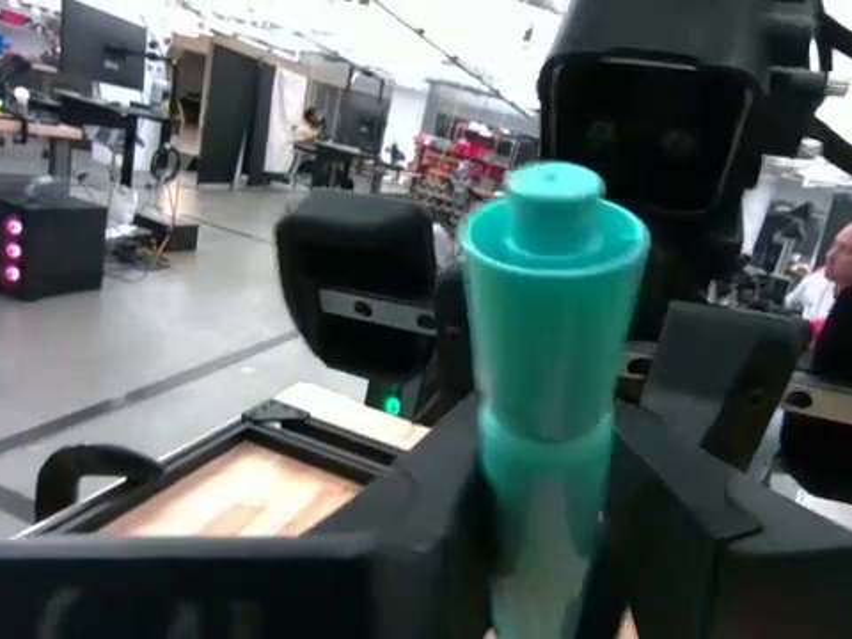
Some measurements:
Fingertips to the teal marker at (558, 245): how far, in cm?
5.6 centimetres
